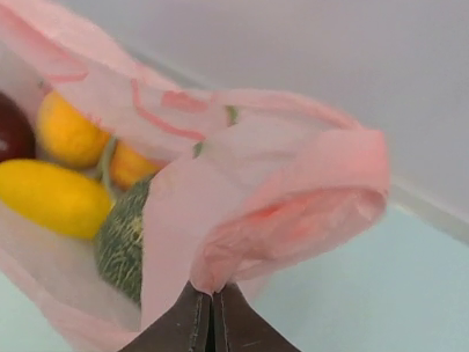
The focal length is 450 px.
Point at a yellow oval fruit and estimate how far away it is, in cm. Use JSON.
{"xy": [57, 198], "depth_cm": 38.7}
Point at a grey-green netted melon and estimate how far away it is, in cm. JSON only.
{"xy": [119, 241], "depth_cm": 36.0}
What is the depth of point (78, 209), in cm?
38.8
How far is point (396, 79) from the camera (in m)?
0.412
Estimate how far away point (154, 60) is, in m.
0.557
